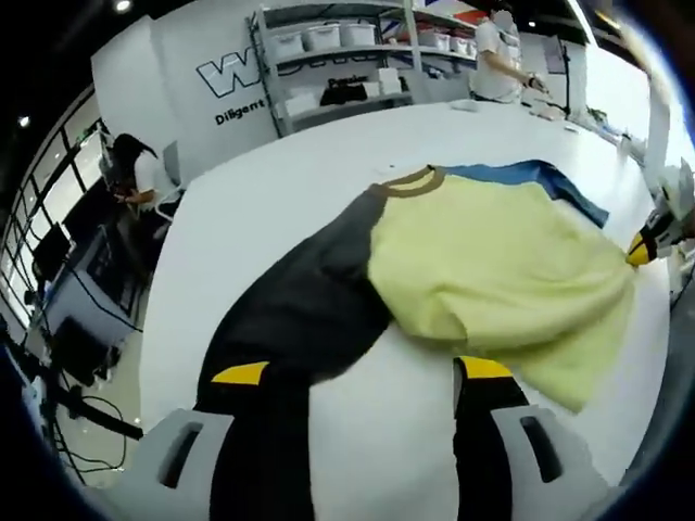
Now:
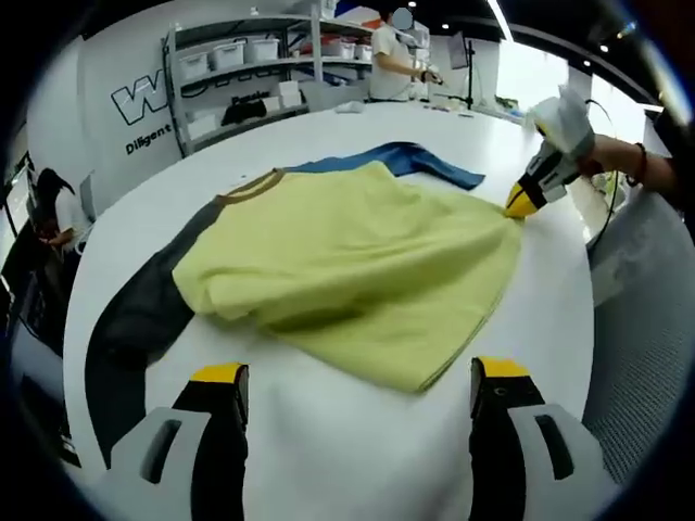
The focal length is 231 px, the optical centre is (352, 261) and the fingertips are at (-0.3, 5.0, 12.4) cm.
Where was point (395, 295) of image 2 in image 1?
[574, 331]
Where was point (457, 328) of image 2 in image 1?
[601, 363]
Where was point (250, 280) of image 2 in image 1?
[484, 305]
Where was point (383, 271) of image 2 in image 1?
[583, 312]
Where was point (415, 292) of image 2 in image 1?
[581, 329]
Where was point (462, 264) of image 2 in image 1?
[608, 308]
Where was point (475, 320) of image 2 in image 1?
[610, 358]
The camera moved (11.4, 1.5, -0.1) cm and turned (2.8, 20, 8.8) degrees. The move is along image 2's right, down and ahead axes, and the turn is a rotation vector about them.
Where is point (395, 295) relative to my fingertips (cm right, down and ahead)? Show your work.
Same point in image 1: (574, 331)
Lens distortion: too large to triangulate
Estimated depth ≈ 19.6 cm
Right of the camera ≈ 3.8 cm
Down from the camera ≈ 3.0 cm
From the fingertips = (right, down, depth) − fingertips = (3.8, 3.0, 19.6) − (-0.3, 5.0, 12.4) = (4.1, -2.0, 7.2) cm
Between the fingers? no
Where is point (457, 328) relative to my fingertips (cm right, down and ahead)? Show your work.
Same point in image 1: (601, 363)
Lens distortion: too large to triangulate
Estimated depth ≈ 17.0 cm
Right of the camera ≈ 8.7 cm
Down from the camera ≈ 5.5 cm
From the fingertips = (right, down, depth) − fingertips = (8.7, 5.5, 17.0) − (-0.3, 5.0, 12.4) = (9.0, 0.5, 4.6) cm
Between the fingers? no
